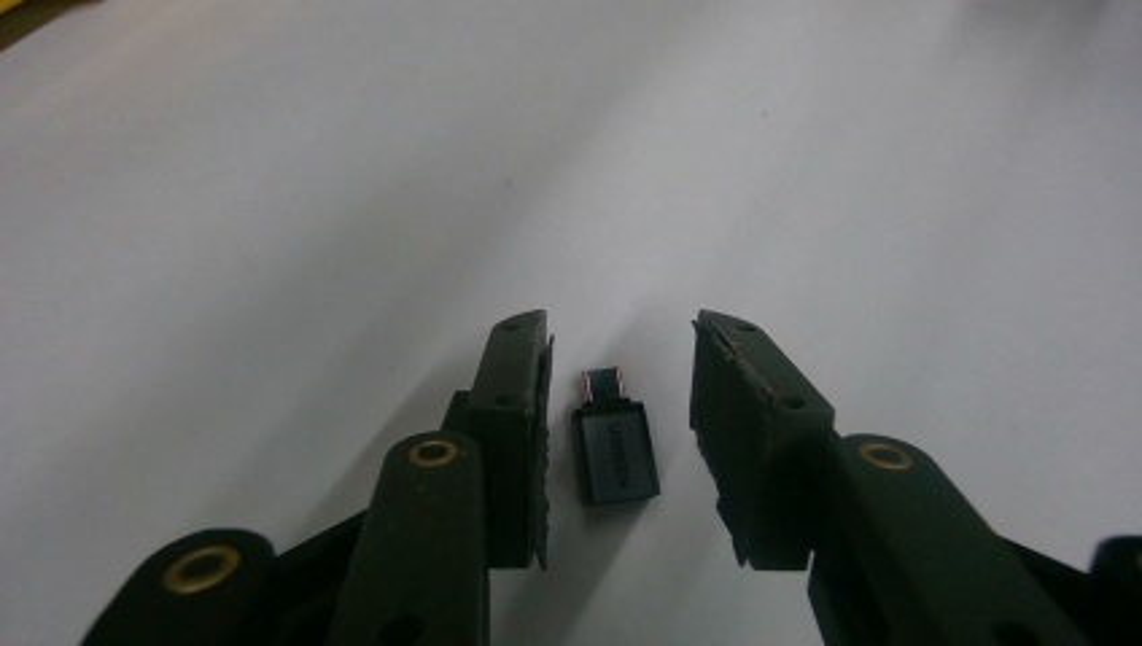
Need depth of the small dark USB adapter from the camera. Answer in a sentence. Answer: It's 11.6 centimeters away.
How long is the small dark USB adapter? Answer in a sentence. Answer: It measures roughly 2.7 centimeters.
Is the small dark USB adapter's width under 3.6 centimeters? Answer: yes
